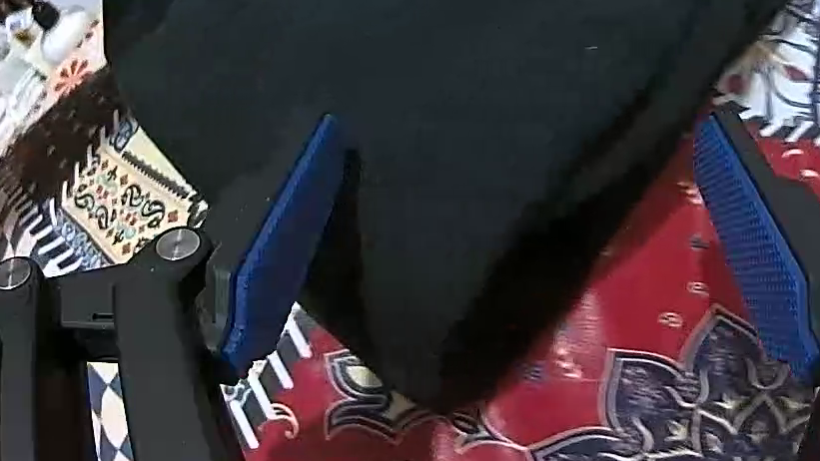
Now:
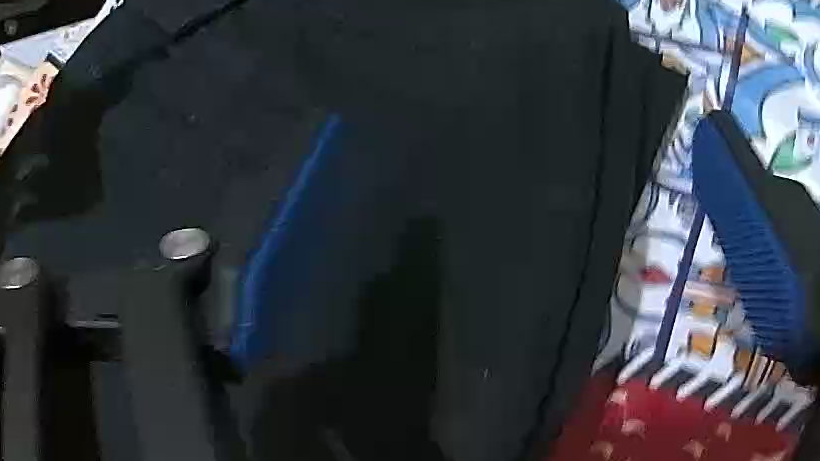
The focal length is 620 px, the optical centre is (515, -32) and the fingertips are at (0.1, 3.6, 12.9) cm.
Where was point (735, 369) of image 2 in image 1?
out of view
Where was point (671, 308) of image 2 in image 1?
[813, 98]
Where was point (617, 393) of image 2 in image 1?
[791, 150]
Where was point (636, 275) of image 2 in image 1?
[783, 71]
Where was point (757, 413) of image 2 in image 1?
out of view
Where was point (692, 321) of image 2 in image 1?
out of view
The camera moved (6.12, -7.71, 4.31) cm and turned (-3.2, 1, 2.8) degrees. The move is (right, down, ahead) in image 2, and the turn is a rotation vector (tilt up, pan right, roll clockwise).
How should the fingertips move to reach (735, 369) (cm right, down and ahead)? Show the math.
Same point in image 1: out of view, so can't triangulate
Depth by eye ≈ 15.3 cm
Right of the camera ≈ 6.8 cm
Down from the camera ≈ 12.4 cm
Offset = (right, down, depth) − fingertips = (6.8, 12.4, 15.3) − (0.1, 3.6, 12.9) = (6.7, 8.8, 2.4) cm
Is that point where the fingertips would close? no
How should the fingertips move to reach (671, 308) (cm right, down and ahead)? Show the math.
Same point in image 1: (813, 98)
Lens distortion: too large to triangulate
Depth by eye ≈ 17.3 cm
Right of the camera ≈ 5.0 cm
Down from the camera ≈ 10.9 cm
Offset = (right, down, depth) − fingertips = (5.0, 10.9, 17.3) − (0.1, 3.6, 12.9) = (4.9, 7.3, 4.4) cm
Is that point where the fingertips would close? no
